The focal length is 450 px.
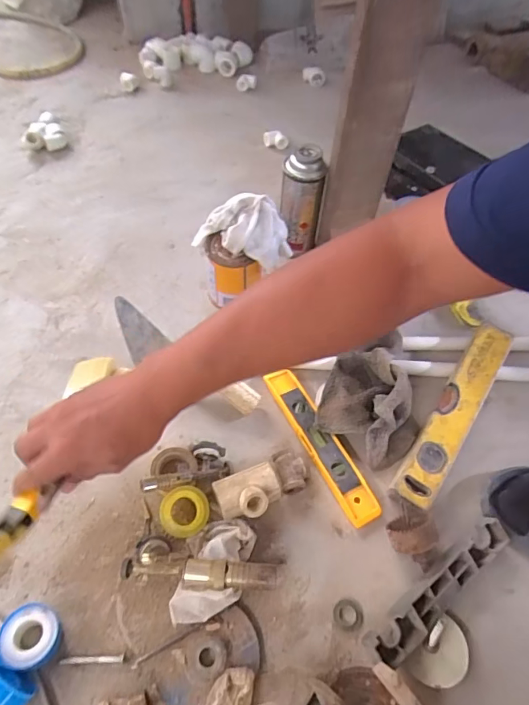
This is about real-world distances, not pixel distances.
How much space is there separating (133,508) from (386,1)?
0.619m

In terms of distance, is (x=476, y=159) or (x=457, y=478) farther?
(x=476, y=159)

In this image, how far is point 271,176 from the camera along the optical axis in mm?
910

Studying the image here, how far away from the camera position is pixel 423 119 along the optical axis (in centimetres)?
116.6

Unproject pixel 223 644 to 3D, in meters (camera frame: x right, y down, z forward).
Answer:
(-0.040, 0.286, 0.444)

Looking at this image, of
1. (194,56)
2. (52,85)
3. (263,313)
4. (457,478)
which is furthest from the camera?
(194,56)

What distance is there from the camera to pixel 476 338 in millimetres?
631

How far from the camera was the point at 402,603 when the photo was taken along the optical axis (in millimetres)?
454

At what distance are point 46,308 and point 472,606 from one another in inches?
27.38

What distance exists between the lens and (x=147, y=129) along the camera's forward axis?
3.430ft

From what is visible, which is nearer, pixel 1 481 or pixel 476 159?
pixel 1 481

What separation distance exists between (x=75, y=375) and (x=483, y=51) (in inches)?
57.02

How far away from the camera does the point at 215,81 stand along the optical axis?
4.108 ft

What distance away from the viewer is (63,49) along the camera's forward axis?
4.619 ft

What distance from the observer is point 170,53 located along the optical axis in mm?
1296

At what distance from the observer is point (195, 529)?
19.31 inches

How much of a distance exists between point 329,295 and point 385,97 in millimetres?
369

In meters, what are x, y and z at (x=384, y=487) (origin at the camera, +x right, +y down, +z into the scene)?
(0.147, 0.165, 0.549)

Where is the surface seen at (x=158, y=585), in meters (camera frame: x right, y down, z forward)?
(-0.112, 0.246, 0.477)

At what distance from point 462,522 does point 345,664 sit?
0.205m

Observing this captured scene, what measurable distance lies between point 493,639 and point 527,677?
0.041m

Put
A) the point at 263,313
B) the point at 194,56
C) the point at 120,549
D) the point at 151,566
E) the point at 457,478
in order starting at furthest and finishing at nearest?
the point at 194,56 → the point at 457,478 → the point at 120,549 → the point at 151,566 → the point at 263,313

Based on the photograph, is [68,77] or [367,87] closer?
[367,87]
